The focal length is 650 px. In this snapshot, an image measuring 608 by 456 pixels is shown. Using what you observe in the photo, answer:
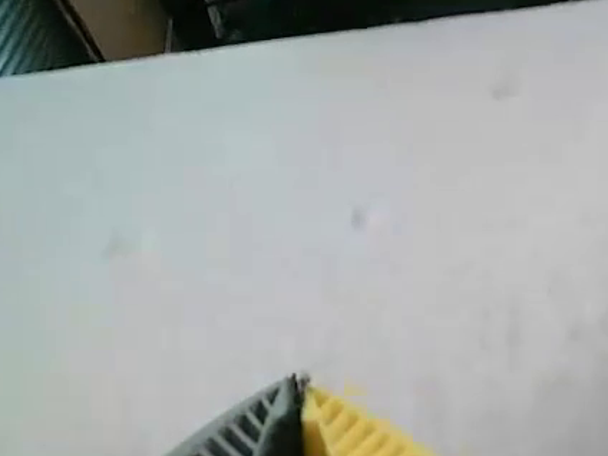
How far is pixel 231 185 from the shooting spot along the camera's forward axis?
401mm

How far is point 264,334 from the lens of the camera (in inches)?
12.32

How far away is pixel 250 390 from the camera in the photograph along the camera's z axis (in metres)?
0.292

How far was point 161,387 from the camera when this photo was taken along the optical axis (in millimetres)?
303

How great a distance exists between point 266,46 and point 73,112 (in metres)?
0.152

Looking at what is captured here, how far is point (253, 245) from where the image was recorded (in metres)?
0.359

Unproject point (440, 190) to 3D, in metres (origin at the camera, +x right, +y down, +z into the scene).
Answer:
(0.077, -0.021, 0.361)

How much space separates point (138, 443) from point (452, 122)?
0.259 meters

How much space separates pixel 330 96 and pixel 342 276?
16.5 cm

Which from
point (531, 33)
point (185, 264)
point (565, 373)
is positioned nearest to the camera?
point (565, 373)

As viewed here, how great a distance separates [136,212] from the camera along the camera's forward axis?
39.9 centimetres

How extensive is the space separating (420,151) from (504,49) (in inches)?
4.75

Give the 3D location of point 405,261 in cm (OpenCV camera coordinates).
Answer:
(5.2, 1.7, 32.8)

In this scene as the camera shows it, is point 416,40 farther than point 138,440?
Yes

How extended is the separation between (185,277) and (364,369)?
0.117m

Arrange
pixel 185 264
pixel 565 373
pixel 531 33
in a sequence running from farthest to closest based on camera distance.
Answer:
pixel 531 33 → pixel 185 264 → pixel 565 373

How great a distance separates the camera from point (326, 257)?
34.2 cm

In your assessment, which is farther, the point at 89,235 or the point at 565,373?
the point at 89,235

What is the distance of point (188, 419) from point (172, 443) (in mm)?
12

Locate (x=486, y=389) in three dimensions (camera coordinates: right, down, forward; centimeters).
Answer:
(7.8, 6.9, 26.8)

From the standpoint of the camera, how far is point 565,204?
0.335m

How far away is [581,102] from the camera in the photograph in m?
0.393

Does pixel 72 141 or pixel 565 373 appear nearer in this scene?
pixel 565 373
